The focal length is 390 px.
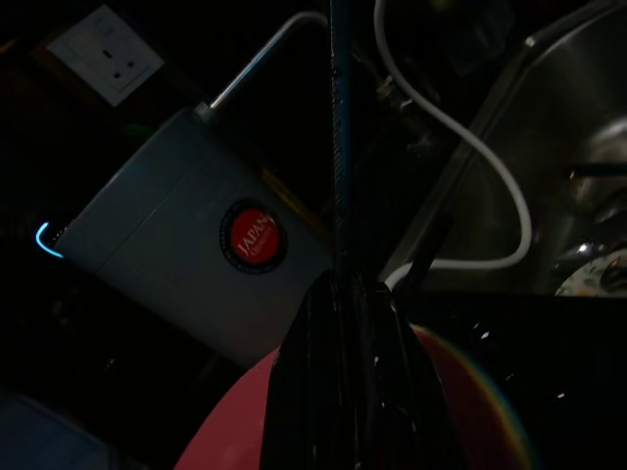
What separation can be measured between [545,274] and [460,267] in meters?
0.181

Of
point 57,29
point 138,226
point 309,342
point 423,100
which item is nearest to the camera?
point 309,342

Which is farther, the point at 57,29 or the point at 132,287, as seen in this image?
the point at 57,29

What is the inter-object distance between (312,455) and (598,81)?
0.714 meters

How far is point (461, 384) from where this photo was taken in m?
0.146

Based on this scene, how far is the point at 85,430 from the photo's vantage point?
28.6 centimetres

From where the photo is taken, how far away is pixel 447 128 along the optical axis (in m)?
0.550

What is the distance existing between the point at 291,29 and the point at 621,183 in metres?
0.516

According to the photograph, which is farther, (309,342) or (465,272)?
(465,272)

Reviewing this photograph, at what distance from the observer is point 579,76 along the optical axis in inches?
22.66

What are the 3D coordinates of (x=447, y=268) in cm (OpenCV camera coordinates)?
(14.5, 3.4, 42.5)

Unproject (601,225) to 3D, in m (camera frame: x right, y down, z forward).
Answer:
(0.394, -0.016, 0.530)

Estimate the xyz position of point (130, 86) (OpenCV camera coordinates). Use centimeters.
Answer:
(-19.6, -16.1, 41.2)

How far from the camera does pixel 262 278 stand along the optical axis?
0.248m

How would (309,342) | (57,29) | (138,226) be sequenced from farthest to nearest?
(57,29)
(138,226)
(309,342)

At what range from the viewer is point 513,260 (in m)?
0.458

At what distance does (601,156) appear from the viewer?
0.589 metres

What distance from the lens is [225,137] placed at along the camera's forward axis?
10.68 inches

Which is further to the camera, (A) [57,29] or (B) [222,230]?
(A) [57,29]

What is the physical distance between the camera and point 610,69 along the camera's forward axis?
561 mm

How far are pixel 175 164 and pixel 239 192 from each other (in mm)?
42

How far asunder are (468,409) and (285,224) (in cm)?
16.6
